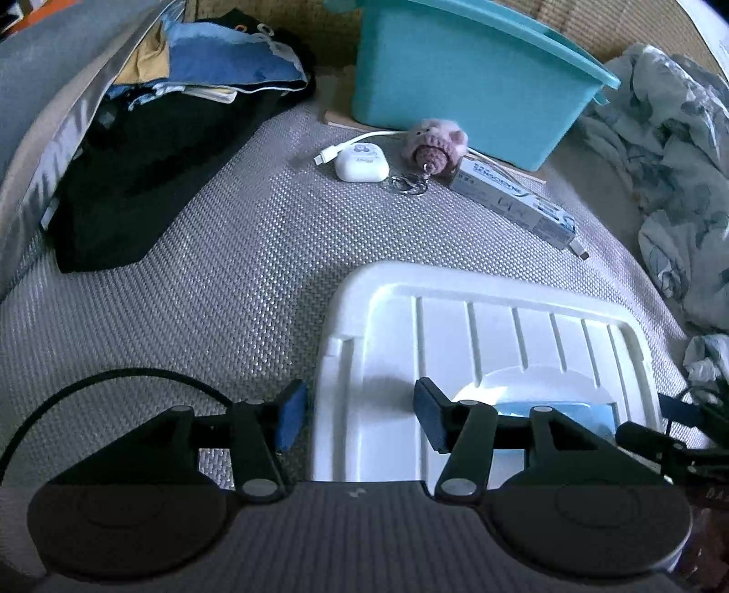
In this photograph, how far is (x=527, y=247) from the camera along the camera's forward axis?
0.857ft

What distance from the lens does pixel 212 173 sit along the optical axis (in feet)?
0.754

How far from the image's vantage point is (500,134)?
0.293 m

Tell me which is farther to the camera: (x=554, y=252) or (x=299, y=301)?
(x=554, y=252)

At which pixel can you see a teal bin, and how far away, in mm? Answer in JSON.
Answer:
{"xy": [465, 73], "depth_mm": 239}

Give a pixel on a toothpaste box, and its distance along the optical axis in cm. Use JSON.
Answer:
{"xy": [515, 201], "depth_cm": 25.8}

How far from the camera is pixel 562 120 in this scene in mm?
258

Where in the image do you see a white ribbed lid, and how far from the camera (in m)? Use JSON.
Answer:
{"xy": [479, 338], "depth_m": 0.188}

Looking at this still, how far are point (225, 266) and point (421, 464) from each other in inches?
6.28

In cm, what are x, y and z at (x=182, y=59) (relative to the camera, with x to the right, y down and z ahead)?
(-16.5, -22.7, 22.1)

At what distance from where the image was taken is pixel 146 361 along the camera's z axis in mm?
159

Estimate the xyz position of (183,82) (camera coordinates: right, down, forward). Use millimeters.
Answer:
(-155, -195, 221)

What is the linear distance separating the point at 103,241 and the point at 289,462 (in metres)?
0.168

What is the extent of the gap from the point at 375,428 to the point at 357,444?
0.013 metres

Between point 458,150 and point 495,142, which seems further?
point 495,142

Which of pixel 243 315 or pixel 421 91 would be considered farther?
pixel 421 91

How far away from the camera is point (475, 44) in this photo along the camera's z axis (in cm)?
20.9

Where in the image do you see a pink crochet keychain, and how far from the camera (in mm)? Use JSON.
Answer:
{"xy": [433, 146], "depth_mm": 255}

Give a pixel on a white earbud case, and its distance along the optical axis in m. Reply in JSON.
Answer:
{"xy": [362, 162], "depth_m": 0.250}

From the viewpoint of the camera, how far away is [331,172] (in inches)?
10.39

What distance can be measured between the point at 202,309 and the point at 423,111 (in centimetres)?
26.3

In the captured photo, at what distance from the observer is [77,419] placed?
0.430 feet
